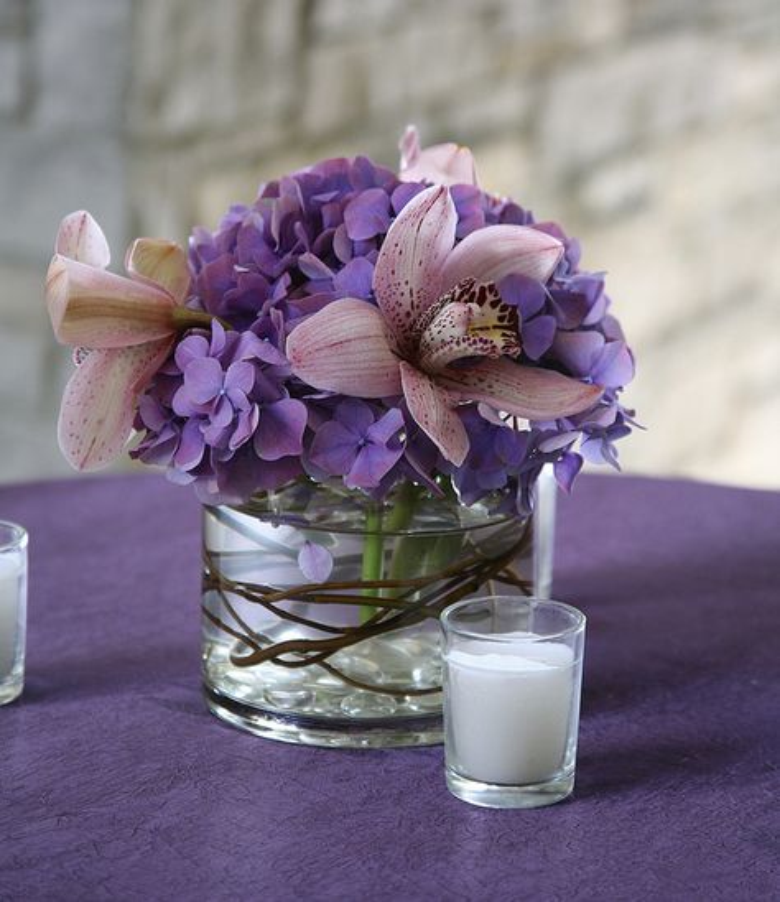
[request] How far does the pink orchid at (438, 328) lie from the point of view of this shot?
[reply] 108.9 centimetres
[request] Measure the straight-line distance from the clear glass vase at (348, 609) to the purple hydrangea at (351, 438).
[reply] 8.8 centimetres
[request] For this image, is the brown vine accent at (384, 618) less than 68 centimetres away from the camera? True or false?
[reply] False
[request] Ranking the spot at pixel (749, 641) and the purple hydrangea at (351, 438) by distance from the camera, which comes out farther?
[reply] The spot at pixel (749, 641)
